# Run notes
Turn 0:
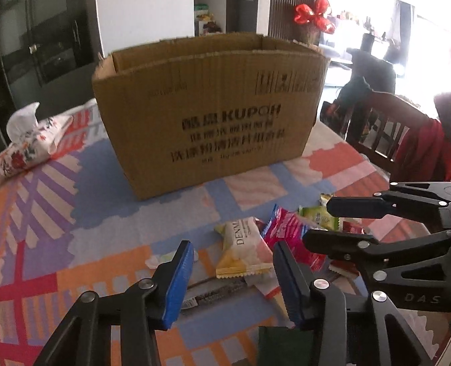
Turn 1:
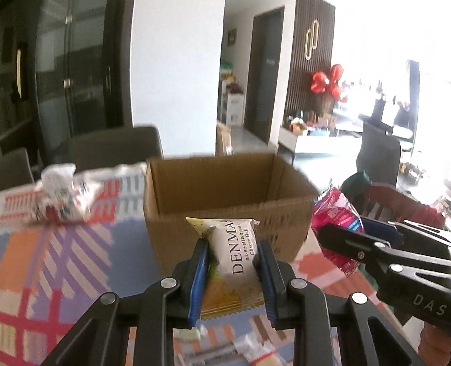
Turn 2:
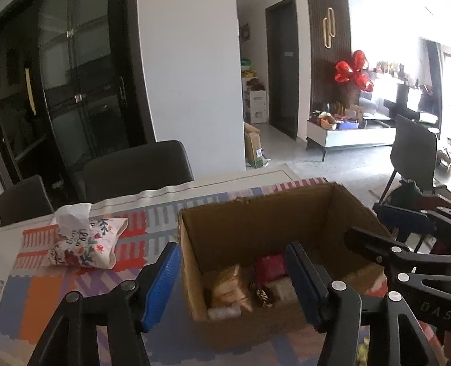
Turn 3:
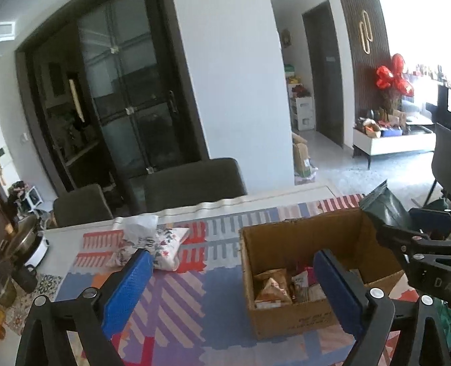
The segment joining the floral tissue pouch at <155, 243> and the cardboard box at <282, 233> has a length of 30.2 centimetres.
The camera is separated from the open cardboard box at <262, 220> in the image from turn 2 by 27.8 centimetres.
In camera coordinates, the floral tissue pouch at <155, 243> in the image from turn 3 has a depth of 45.9 centimetres.
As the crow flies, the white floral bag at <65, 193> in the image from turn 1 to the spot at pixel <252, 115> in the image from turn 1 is 336.4 centimetres.
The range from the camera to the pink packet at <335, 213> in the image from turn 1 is 12.4 centimetres.
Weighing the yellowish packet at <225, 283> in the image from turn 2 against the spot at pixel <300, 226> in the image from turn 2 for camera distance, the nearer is the yellowish packet at <225, 283> in the image from turn 2.
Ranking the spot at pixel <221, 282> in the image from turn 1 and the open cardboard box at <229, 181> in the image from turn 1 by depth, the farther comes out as the open cardboard box at <229, 181> in the image from turn 1.
